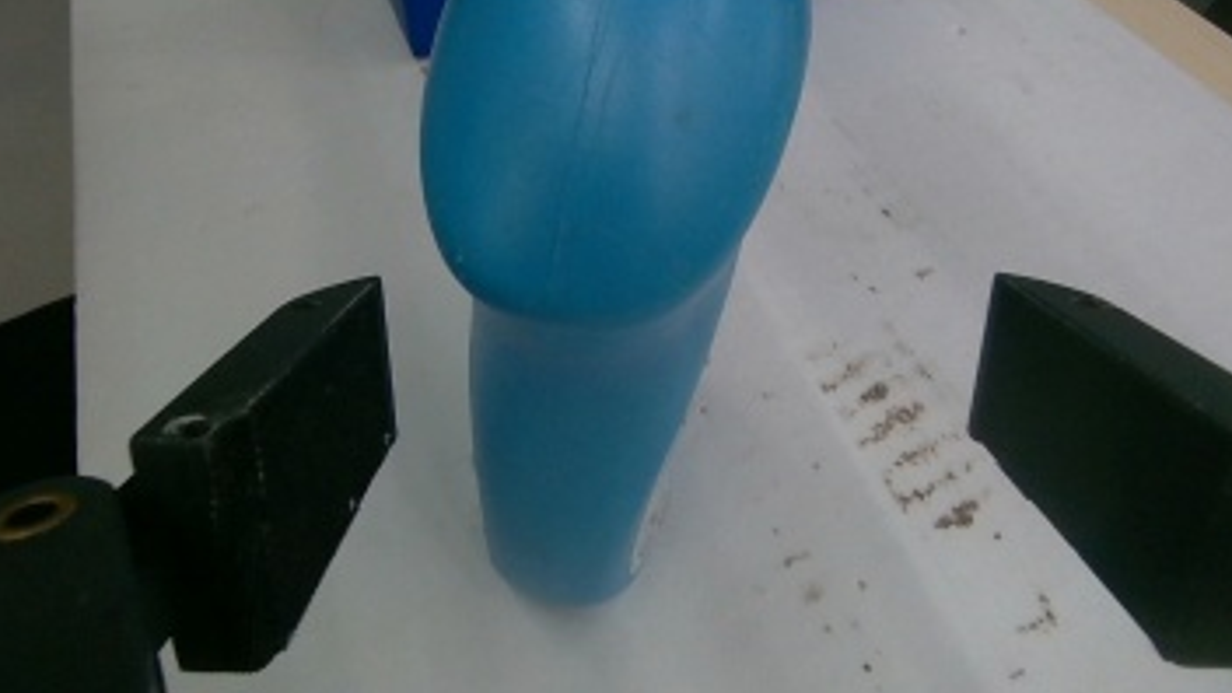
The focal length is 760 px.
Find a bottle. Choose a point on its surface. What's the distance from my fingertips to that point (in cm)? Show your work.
Where the fingertips would meet: at (674, 320), depth ~ 11.2 cm
Bottle: at (610, 208), depth ~ 9.3 cm
Ahead = object depth - fingertip depth = 9.3 - 11.2 = -1.9 cm
Right of the fingertips ~ -0.9 cm
Down from the fingertips ~ -1.5 cm
Distance = sqrt(ahead**2 + right**2 + down**2) = sqrt((-1.9)**2 + (-0.9)**2 + (-1.5)**2) = 2.6 cm
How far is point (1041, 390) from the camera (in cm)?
8.7
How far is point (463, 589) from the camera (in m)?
0.21
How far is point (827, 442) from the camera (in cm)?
24.3
